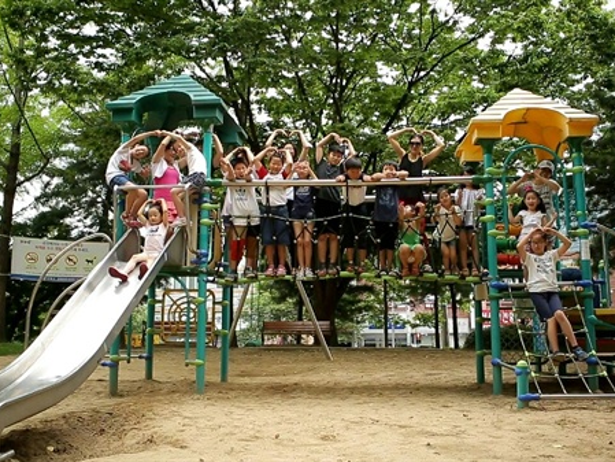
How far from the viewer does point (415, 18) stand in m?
15.8

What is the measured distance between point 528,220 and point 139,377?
5.98 m

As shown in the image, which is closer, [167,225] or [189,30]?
[167,225]

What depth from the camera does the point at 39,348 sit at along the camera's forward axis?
594 cm

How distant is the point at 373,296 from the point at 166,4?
50.1 feet

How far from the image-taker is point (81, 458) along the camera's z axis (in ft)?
16.0

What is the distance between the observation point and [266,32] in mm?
12947

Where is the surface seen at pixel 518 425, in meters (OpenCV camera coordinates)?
(1.72, 1.59, 5.31)

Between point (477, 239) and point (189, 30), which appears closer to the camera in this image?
point (477, 239)

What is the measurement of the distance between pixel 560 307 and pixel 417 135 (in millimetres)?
2805

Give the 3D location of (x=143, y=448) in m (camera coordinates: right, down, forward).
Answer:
(-1.19, 1.58, 4.83)

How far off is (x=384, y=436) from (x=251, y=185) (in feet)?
12.0

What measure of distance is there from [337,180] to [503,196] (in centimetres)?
191

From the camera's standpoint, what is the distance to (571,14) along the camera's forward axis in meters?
15.1

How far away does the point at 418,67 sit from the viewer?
15.9 metres

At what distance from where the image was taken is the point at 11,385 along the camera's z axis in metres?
5.43

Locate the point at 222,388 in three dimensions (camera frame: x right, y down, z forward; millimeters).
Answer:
(-1045, 1944, 8179)

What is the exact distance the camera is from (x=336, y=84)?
16281 millimetres

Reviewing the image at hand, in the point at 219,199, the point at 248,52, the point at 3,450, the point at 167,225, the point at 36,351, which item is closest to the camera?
the point at 3,450

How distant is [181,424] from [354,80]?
500 inches

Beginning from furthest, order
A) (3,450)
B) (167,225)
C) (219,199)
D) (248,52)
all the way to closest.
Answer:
(219,199), (248,52), (167,225), (3,450)

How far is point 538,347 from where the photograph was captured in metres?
7.82

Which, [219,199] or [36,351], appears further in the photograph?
[219,199]
